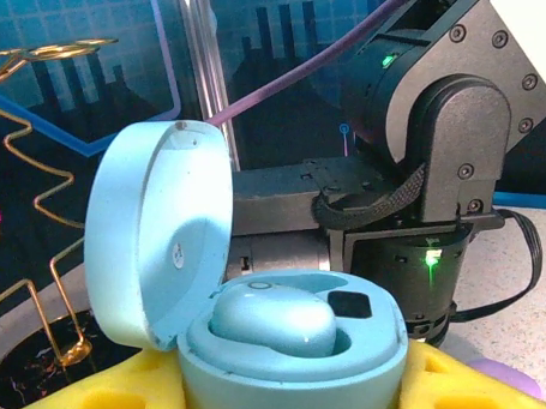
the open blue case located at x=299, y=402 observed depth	7 cm
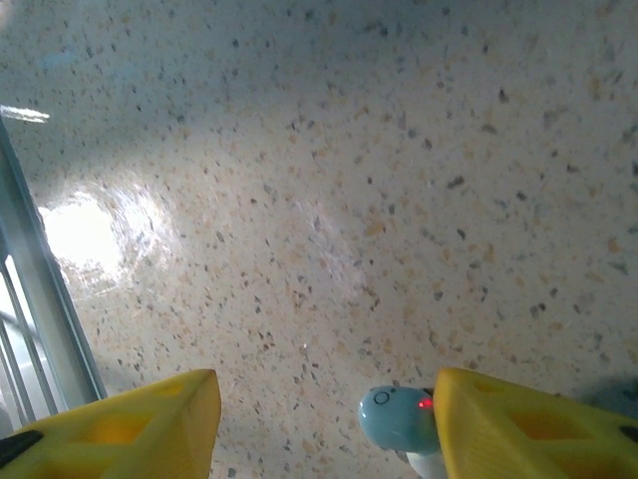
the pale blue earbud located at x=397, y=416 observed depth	10 cm
